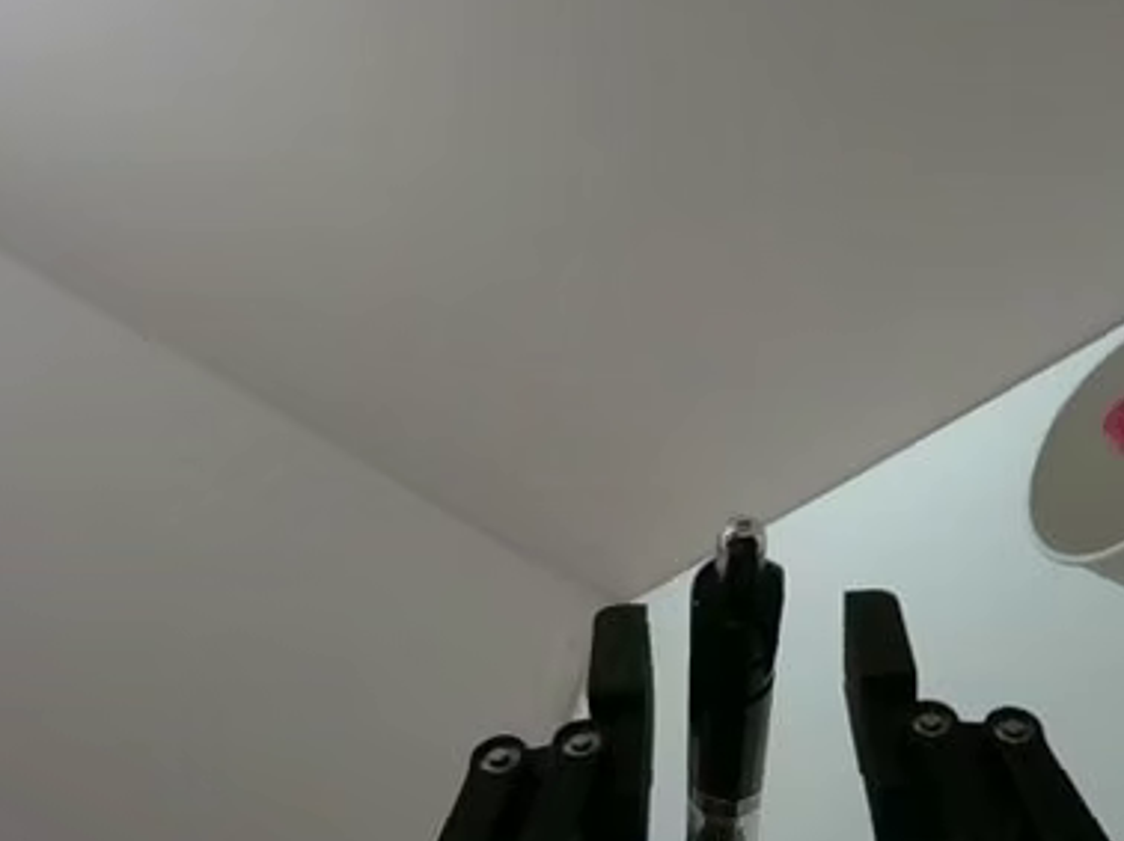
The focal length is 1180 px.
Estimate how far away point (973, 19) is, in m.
0.509
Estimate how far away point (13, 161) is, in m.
0.818
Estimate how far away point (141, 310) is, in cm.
93.2
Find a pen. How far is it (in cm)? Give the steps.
Location: (732, 711)
Edges: (690, 698), (770, 700)
Size in pixels = sqrt((770 - 690)^2 + (700 - 698)^2) = 80 px
Physical size ≈ 1.1 cm
Distance from the camera = focal length * physical size / size in pixels = 1180 * 1.1 / 80 = 16.2 cm
